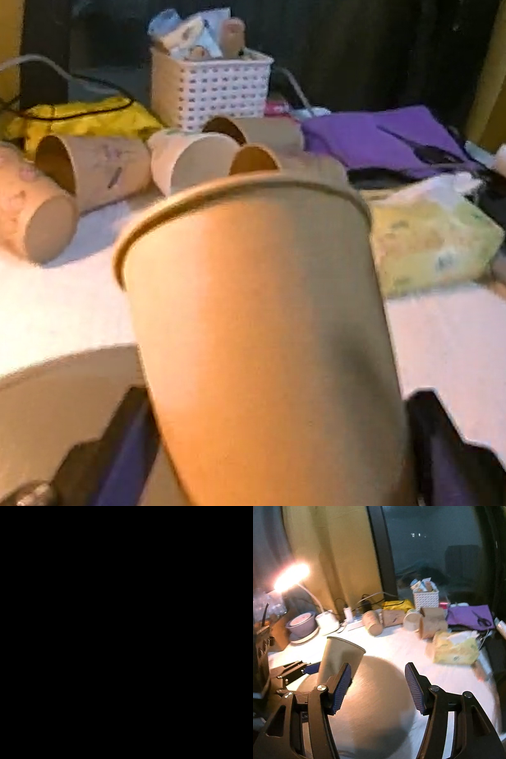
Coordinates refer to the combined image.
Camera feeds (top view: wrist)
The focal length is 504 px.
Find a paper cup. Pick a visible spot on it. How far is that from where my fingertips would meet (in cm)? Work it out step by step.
Where the fingertips would meet: at (278, 405), depth ≈ 13.1 cm
Paper cup: at (271, 366), depth ≈ 9.1 cm
Ahead = object depth − fingertip depth = 9.1 − 13.1 = -4.0 cm
Right of the fingertips ≈ -0.1 cm
Down from the fingertips ≈ -1.8 cm
Distance = √(ahead² + right² + down²) = √((-4.0)² + (-0.1)² + (-1.8)²) = 4.4 cm
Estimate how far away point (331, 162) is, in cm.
41.6
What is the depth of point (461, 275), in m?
0.364
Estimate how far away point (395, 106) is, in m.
1.069
